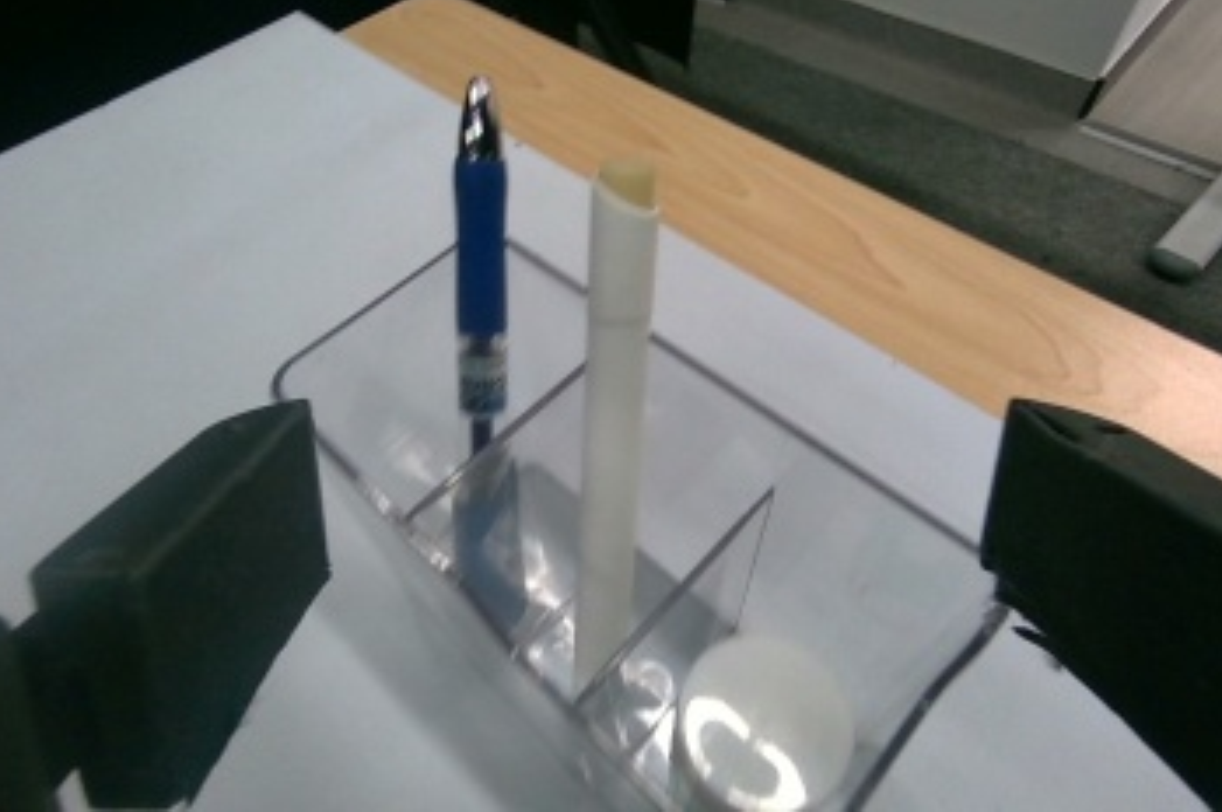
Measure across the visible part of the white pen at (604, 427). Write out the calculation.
True span ≈ 1.2 cm
Edges: (581, 427), (641, 429)
Span in the image = sqrt((641 - 581)^2 + (429 - 427)^2) = 60 px
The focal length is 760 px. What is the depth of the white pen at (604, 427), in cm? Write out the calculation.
Depth = focal length * true span / span in the image = 760 * 1.2 / 60 = 15.2 cm
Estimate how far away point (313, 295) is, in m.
0.309
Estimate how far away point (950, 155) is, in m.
1.375
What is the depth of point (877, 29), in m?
1.596
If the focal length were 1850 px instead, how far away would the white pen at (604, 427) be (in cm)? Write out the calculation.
Depth = focal length * true span / span in the image = 1850 * 1.2 / 60 = 37.0 cm
